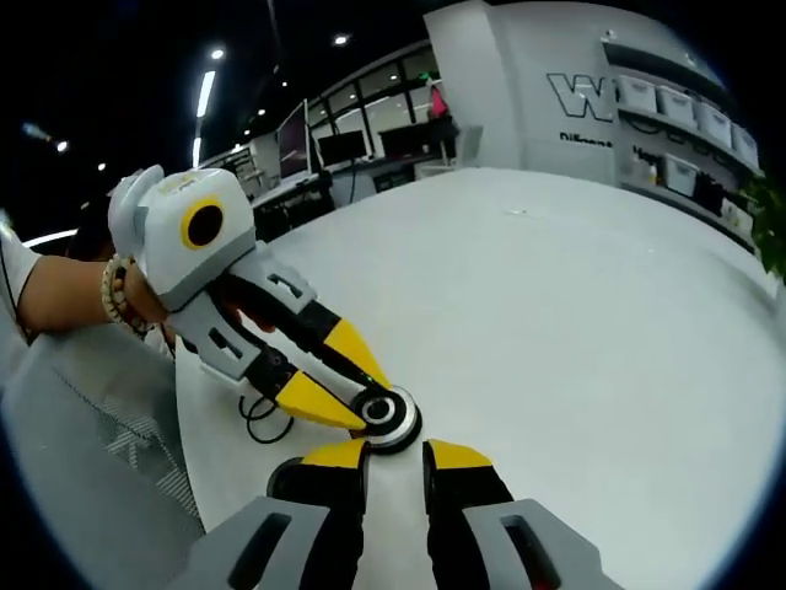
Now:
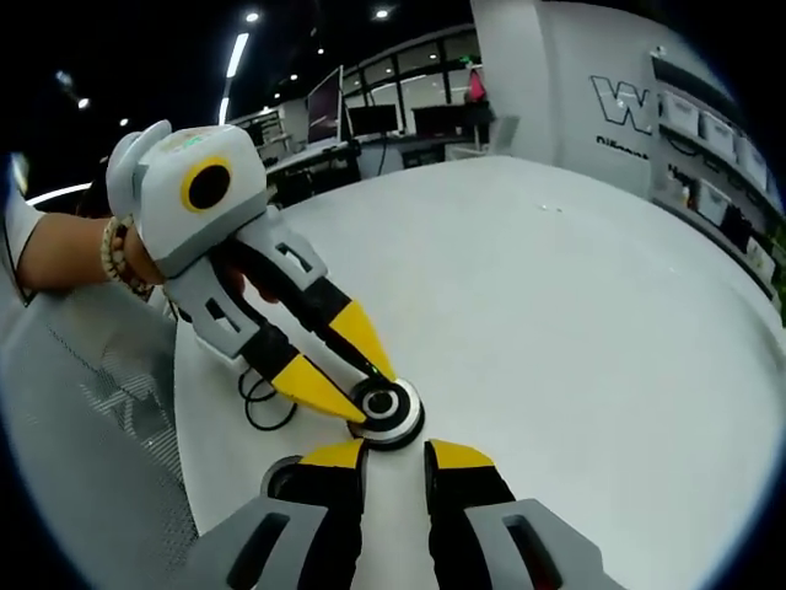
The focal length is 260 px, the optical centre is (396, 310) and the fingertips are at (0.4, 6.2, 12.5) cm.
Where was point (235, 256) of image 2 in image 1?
[229, 290]
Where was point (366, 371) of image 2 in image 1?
[362, 382]
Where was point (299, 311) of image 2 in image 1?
[294, 334]
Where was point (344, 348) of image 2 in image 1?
[340, 363]
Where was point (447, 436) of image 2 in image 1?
[445, 437]
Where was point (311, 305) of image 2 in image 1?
[305, 326]
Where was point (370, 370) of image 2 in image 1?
[365, 380]
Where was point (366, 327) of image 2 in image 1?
[358, 342]
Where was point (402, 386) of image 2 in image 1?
[397, 393]
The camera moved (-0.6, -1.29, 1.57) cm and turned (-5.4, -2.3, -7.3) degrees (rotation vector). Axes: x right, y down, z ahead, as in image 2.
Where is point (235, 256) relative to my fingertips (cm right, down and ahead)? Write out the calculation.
Match in image 1: (229, 290)
Lens distortion: too large to triangulate
Estimated depth ~ 13.4 cm
Right of the camera ~ -9.8 cm
Down from the camera ~ -3.3 cm
From the fingertips = (right, down, depth) - fingertips = (-9.8, -3.3, 13.4) - (0.4, 6.2, 12.5) = (-10.2, -9.5, 0.9) cm
Between the fingers? no
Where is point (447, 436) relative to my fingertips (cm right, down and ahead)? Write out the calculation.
Match in image 1: (445, 437)
Lens distortion: too large to triangulate
Estimated depth ~ 13.3 cm
Right of the camera ~ 2.9 cm
Down from the camera ~ 7.1 cm
From the fingertips = (right, down, depth) - fingertips = (2.9, 7.1, 13.3) - (0.4, 6.2, 12.5) = (2.5, 0.9, 0.8) cm
Between the fingers? maybe
